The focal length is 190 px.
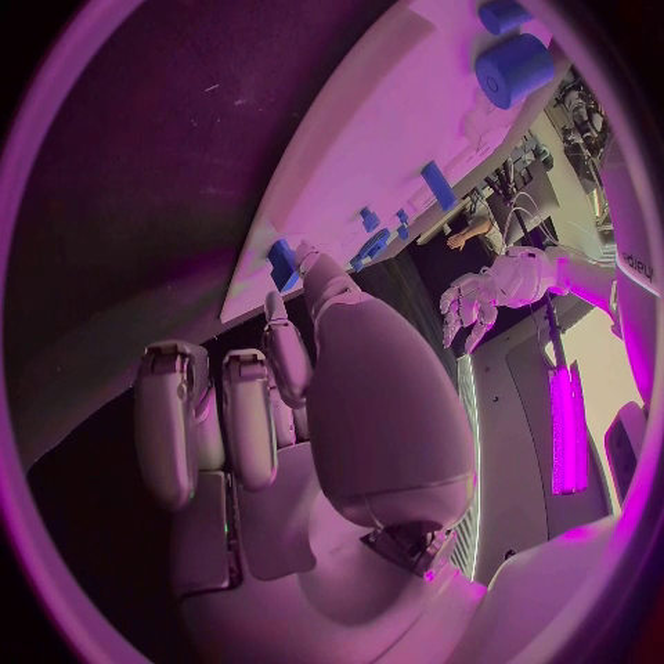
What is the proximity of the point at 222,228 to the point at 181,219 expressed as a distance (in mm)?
25

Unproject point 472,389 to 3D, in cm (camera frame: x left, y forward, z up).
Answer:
(-179.3, 184.6, -57.1)

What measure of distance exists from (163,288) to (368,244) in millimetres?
268

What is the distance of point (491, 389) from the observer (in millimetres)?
1589

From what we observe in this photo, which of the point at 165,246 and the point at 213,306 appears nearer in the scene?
the point at 165,246

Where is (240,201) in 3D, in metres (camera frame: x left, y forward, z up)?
(0.045, 0.082, 0.054)

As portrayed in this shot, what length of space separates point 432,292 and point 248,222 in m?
2.66

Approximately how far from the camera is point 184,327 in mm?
131

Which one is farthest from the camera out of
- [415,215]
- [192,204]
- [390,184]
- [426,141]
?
[415,215]

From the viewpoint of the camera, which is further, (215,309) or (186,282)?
(215,309)

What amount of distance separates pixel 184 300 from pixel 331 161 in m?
0.12

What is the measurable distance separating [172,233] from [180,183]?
0.02 metres

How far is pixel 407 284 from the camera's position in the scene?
72.86 inches

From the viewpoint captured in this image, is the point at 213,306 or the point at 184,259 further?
the point at 213,306

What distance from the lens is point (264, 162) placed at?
72mm

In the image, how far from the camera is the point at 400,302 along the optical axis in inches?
59.76

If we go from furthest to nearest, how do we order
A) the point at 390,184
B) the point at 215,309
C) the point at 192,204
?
1. the point at 215,309
2. the point at 390,184
3. the point at 192,204

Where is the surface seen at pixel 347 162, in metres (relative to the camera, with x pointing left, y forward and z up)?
(-0.010, 0.077, 0.066)

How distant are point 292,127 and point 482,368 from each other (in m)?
2.85

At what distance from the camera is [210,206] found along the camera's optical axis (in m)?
0.07

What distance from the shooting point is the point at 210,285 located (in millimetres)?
119

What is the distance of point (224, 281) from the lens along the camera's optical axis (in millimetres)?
128

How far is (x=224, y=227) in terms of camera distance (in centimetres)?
8.8
